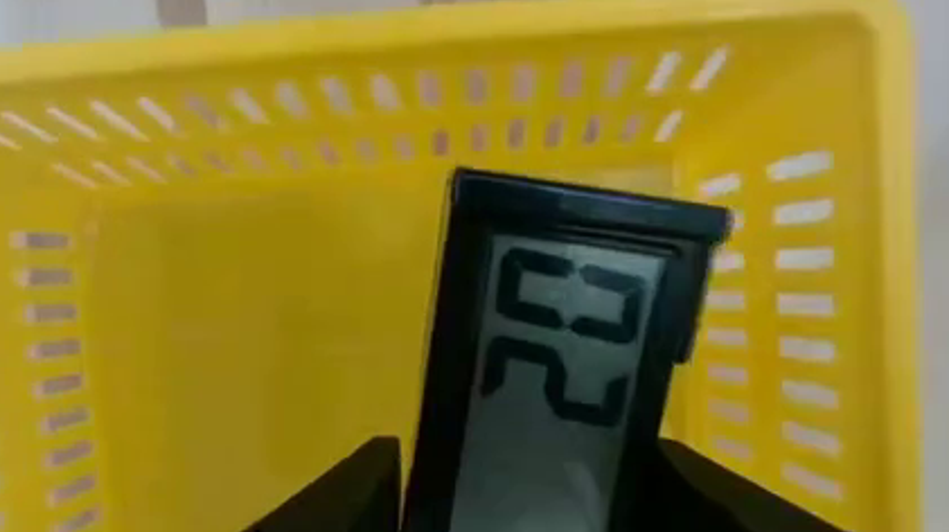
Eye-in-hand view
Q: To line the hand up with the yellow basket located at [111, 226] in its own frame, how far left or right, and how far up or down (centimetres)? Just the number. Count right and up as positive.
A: (-8.2, 2.6)
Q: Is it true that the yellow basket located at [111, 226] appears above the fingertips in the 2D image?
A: yes
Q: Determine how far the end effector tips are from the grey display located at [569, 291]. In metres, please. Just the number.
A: 0.032
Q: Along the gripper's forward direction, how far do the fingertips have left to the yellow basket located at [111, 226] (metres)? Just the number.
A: 0.053
